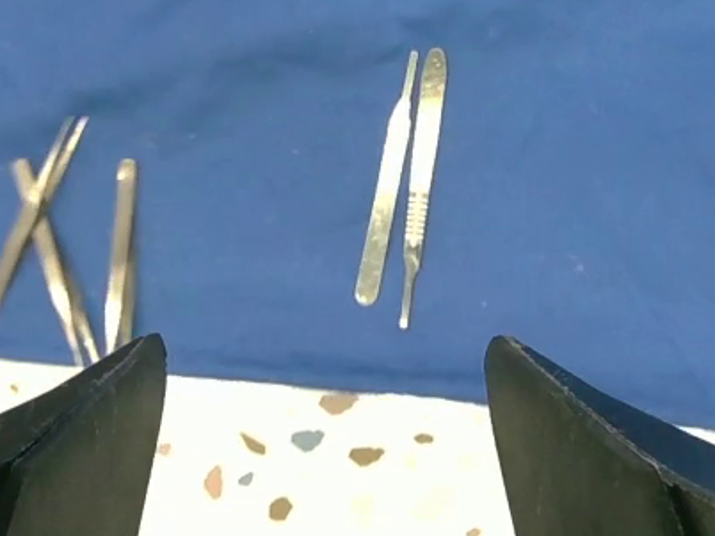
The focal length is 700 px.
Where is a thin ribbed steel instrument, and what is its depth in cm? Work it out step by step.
Pixel: (433, 84)
Edges: (402, 326), (437, 49)
Size in pixels = √((437 - 402)² + (326 - 49)²) = 279 px
Physical size ≈ 13.5 cm
Depth = focal length · physical size / size in pixels = 700 · 13.5 / 279 = 33.9 cm
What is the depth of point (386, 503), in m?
0.363
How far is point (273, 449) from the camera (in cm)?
37.5
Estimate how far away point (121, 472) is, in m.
0.118
